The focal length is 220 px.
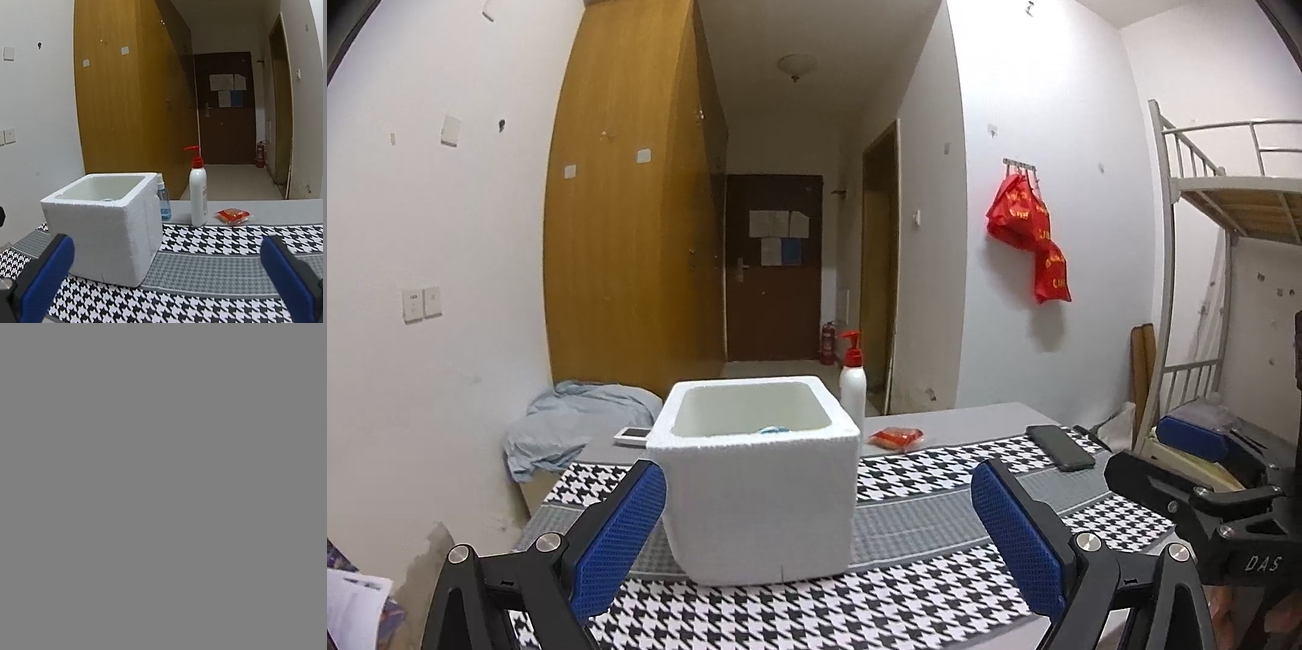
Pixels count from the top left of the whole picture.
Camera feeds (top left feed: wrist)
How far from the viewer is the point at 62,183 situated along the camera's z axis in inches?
63.25

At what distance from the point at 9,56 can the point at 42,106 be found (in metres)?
0.451

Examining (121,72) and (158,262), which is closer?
(158,262)

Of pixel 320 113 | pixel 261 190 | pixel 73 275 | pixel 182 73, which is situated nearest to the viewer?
pixel 73 275

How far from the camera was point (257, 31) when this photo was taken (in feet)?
10.429

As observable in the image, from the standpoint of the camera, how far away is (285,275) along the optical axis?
2.97 inches

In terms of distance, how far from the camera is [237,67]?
3.572 meters

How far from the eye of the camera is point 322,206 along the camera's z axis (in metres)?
0.533

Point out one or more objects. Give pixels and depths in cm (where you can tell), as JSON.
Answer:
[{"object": "grey tabletop", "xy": [283, 211], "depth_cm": 55.2}, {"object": "white foam box", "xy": [108, 232], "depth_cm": 32.5}, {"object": "woven houndstooth cloth", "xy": [239, 298], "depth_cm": 29.1}, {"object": "black-and-white houndstooth cloth", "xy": [202, 302], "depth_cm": 29.8}, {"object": "small blue spray bottle", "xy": [164, 202]}, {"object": "red packet", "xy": [231, 215], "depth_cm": 53.8}]

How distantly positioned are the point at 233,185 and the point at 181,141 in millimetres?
946

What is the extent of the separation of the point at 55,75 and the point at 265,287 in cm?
178.1

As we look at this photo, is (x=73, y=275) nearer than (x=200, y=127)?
Yes

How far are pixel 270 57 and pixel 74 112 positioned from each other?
2.546 metres

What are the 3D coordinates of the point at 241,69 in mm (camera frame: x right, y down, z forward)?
(1402, -1652, 3556)

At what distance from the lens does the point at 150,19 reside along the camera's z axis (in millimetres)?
1726

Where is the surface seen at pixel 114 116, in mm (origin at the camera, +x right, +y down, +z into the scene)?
(-364, -354, 1682)

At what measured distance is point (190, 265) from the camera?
0.397m

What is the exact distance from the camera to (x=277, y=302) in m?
0.262
